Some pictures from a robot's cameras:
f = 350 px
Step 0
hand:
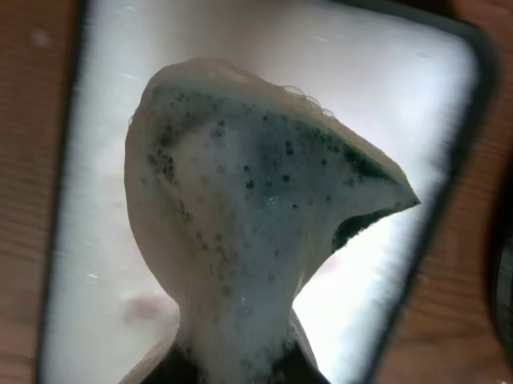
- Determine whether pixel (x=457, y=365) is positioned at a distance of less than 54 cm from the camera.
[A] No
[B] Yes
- [B]
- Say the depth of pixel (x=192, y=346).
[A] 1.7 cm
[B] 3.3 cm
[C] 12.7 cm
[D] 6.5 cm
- [D]
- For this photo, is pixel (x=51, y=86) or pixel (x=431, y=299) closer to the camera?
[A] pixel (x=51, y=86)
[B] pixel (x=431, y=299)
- [A]
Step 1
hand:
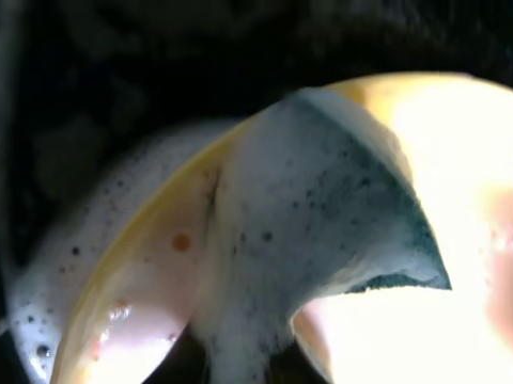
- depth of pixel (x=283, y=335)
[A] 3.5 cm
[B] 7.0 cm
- [B]
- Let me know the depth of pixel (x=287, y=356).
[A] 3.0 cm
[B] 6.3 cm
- [B]
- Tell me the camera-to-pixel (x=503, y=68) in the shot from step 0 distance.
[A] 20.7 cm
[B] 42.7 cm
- [A]
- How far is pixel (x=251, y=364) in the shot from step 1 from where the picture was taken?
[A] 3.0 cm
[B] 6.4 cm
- [B]
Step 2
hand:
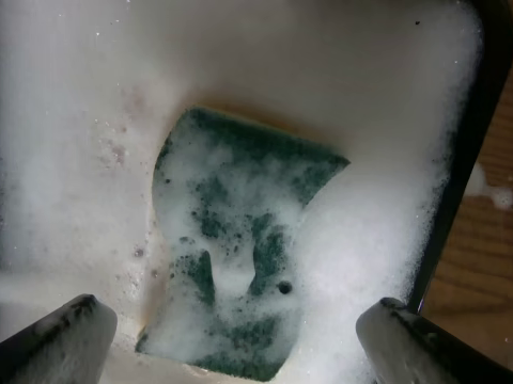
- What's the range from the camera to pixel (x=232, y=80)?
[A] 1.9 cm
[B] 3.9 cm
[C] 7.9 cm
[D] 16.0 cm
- [D]
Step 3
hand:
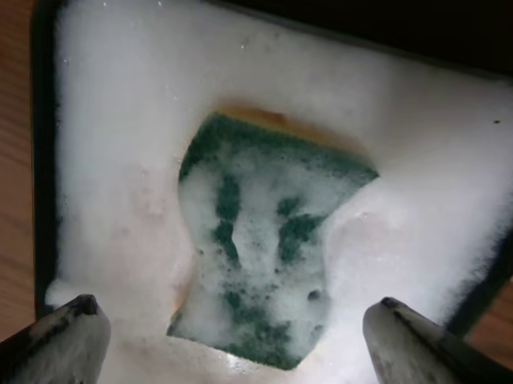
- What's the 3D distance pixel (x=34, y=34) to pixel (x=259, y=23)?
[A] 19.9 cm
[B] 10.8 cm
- [B]
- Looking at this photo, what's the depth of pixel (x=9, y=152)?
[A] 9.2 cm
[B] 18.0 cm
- [B]
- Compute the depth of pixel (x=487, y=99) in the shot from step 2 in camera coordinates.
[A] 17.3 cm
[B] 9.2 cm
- [A]
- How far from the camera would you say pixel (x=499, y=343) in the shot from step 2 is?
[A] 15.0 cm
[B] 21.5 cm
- [B]
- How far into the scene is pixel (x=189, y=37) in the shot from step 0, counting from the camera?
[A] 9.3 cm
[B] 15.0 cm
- [B]
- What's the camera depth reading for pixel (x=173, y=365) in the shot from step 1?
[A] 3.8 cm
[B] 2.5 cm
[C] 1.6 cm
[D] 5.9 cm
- [D]
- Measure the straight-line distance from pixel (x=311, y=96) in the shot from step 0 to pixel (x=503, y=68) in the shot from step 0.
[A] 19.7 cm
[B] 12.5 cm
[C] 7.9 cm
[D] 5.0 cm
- [B]
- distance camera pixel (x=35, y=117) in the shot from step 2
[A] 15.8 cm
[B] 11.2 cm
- [A]
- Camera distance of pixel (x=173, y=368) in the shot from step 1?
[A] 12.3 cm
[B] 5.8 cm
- [B]
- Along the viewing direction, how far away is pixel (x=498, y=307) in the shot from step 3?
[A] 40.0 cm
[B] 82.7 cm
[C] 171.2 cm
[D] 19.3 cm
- [D]
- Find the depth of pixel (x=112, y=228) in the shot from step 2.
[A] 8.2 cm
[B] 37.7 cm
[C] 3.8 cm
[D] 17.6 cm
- [D]
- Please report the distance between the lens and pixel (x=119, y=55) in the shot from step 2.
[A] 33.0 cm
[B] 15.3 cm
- [B]
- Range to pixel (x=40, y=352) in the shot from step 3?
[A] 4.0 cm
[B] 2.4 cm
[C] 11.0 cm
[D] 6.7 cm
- [D]
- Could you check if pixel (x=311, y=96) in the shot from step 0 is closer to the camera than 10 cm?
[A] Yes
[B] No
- [B]
